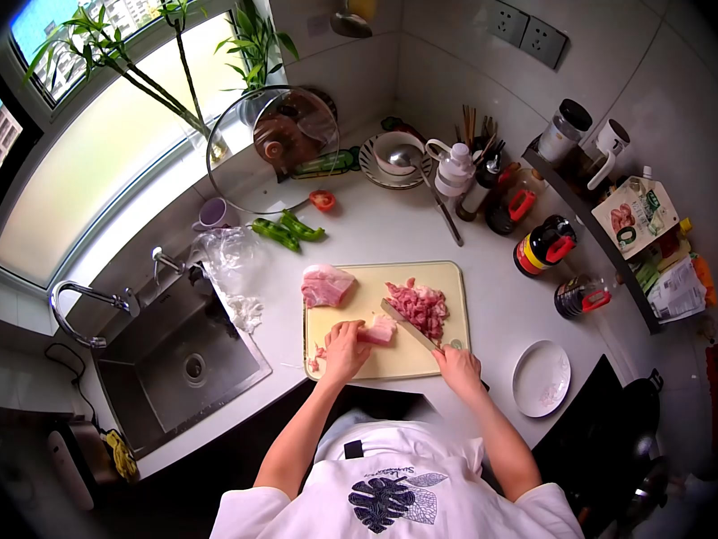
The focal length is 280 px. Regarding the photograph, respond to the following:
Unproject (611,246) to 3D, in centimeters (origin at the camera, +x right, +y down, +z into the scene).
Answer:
(49.5, -4.3, 37.0)

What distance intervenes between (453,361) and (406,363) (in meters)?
0.135

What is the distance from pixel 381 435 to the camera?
0.420 meters

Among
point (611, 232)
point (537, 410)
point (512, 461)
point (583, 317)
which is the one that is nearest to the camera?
point (512, 461)

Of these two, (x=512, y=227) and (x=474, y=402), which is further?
(x=512, y=227)

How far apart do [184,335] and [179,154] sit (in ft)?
2.050

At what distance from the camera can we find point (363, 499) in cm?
21.7

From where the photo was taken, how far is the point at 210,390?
78.1 cm

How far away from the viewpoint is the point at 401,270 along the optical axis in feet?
2.241

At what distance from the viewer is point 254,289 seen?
2.266 ft

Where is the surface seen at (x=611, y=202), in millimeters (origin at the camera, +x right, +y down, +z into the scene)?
(498, -130, 361)

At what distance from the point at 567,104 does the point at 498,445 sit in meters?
0.597

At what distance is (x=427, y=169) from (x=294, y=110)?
386 millimetres

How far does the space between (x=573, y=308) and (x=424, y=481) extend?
59.4 centimetres

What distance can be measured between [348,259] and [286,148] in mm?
364

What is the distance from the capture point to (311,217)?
0.745 meters

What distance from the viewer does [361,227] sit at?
720 mm

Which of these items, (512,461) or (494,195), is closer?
(512,461)

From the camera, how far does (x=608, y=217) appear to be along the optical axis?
1.197 ft

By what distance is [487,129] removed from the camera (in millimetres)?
599

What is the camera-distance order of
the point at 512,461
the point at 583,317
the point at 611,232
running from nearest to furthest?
the point at 512,461, the point at 611,232, the point at 583,317

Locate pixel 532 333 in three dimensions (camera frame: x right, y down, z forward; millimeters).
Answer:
(467, 175, 623)

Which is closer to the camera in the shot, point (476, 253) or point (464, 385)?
point (464, 385)
